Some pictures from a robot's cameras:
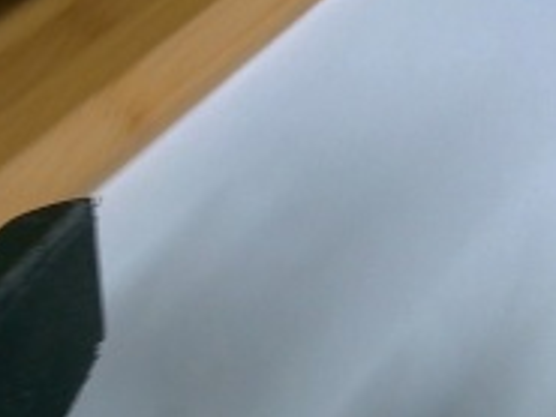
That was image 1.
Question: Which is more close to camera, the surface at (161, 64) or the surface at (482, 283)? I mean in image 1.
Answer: surface at (482, 283)

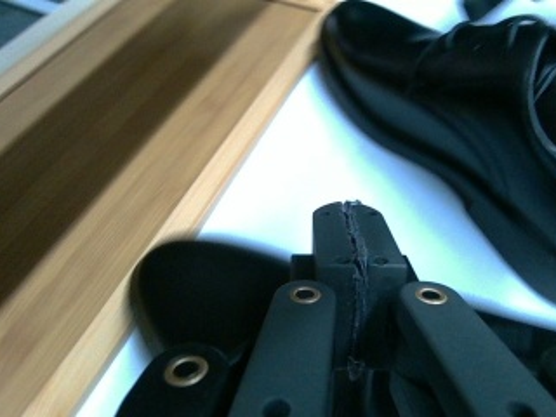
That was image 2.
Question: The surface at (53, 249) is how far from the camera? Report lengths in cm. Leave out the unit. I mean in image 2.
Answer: 24.9

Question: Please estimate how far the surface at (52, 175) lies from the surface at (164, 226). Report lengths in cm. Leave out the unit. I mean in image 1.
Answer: 3.4

